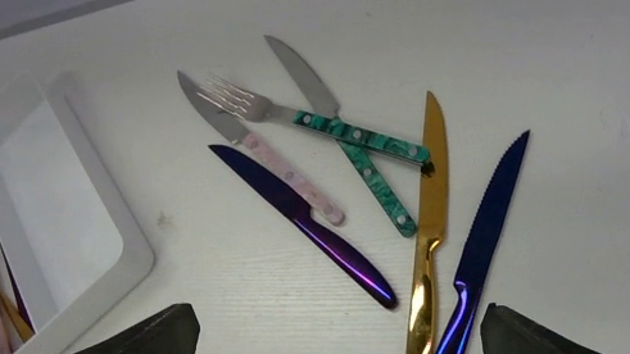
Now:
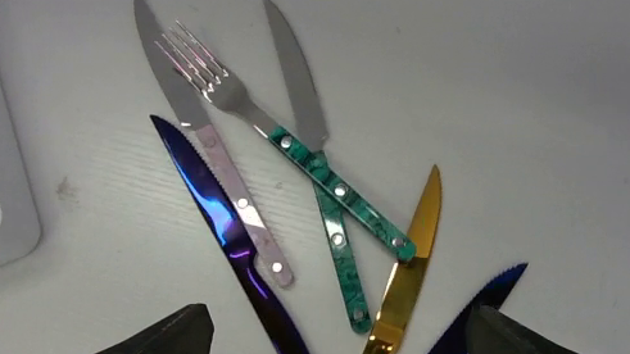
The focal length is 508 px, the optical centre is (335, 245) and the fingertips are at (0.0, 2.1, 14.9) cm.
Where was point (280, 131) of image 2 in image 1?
[300, 114]
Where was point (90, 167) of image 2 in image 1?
[176, 198]
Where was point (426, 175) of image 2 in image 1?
[424, 99]
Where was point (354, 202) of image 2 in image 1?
[370, 137]
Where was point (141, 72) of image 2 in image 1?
[195, 120]
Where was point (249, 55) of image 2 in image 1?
[265, 77]
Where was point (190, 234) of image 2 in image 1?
[259, 215]
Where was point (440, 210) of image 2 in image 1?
[443, 120]
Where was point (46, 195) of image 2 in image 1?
[152, 229]
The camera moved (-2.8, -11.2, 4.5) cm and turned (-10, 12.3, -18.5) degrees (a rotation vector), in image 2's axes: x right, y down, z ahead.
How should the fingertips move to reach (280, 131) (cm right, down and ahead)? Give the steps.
Same point in image 1: (300, 114)
Lens distortion: small
Without the rotation = (300, 114) rotated by (10, -12.3, 18.5) degrees = (246, -14)
Shift in y = -14 - 131 = -145 px
Pixels from centre = -14 - 245 = -259 px
Depth = (focal length × move down - pixels from centre × move ahead) / shift = (508 × (-11.2) - (-259) × 4.5) / (-145) = (-5689.6 - (-1165.5)) / (-145) = -4524.1 / (-145) = 31.2 cm
Right of the camera = (x - centre x) × depth / focal length = (280 - 335) × 31.2 / 508 = -3.4 cm
Down from the camera = (y - centre y) × depth / focal length = (131 - 245) × 31.2 / 508 = -7.0 cm
From the fingertips = (right, down, depth) - fingertips = (-3.4, -7.0, 31.2) - (0.0, 2.1, 14.9) = (-3.4, -9.1, 16.3) cm
Is that point where the fingertips would close? no
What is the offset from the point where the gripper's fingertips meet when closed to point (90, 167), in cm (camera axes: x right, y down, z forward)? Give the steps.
Same point in image 1: (176, 198)
Lens distortion: small
Without the rotation = (176, 198) rotated by (10, -12.3, 18.5) degrees = (80, 23)
Shift in y = 23 - 167 = -144 px
Pixels from centre = 23 - 245 = -222 px
Depth = (focal length × move down - pixels from centre × move ahead) / shift = (508 × (-11.2) - (-222) × 4.5) / (-144) = (-5689.6 - (-999)) / (-144) = -4690.6 / (-144) = 32.6 cm
Right of the camera ≈ -15.9 cm
Down from the camera ≈ -5.1 cm
From the fingertips = (right, down, depth) - fingertips = (-15.9, -5.1, 32.6) - (0.0, 2.1, 14.9) = (-15.9, -7.2, 17.7) cm
Is that point where the fingertips would close? no
